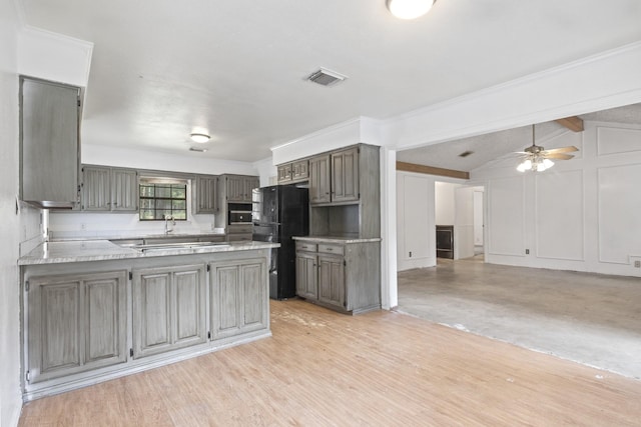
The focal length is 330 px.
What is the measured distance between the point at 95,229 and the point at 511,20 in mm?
6721

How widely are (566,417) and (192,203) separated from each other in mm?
6761

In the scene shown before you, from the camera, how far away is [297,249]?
16.8 ft

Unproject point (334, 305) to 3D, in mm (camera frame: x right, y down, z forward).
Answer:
(180, 1229, 4434)

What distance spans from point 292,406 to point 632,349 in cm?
318

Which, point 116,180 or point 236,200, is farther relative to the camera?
point 236,200

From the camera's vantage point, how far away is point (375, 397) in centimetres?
229

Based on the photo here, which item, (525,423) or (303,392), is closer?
(525,423)

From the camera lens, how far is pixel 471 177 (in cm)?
930

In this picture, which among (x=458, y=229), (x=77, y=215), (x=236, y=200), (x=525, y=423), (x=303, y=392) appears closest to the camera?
(x=525, y=423)

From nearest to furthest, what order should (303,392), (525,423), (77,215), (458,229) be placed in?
1. (525,423)
2. (303,392)
3. (77,215)
4. (458,229)

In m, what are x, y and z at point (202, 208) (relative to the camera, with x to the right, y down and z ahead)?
(-2.46, -0.10, 6.96)

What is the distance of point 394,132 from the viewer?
449 cm

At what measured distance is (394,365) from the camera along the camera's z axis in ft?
9.15

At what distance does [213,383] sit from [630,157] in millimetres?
8520

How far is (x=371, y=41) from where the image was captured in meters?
2.52

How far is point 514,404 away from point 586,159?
7.17 meters

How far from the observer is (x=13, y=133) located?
6.75ft

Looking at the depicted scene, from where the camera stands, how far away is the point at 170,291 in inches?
113

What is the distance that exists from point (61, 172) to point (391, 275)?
12.4ft

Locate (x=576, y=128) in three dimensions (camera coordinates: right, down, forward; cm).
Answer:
(535, -178, 695)

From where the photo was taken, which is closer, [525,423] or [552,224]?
[525,423]

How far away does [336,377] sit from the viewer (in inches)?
102
